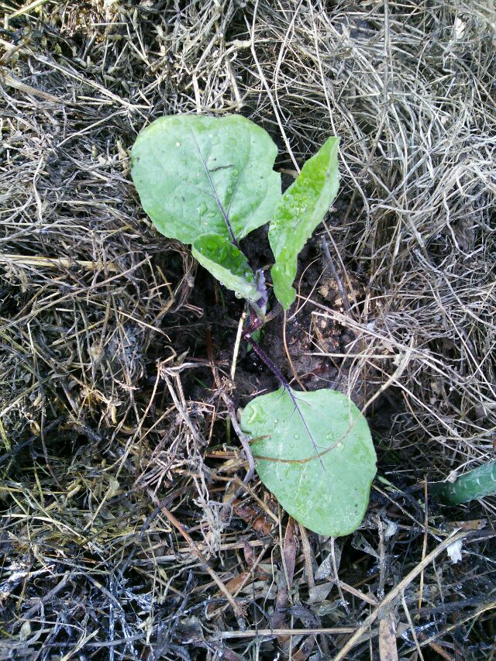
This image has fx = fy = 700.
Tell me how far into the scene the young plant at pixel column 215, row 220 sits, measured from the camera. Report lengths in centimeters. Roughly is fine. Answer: around 32 centimeters
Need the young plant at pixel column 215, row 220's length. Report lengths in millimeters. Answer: around 196 millimeters
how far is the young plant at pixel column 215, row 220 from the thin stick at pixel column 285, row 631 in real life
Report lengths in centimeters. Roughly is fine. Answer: around 18 centimeters
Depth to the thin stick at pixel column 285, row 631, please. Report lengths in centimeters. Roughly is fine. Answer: around 29 centimeters
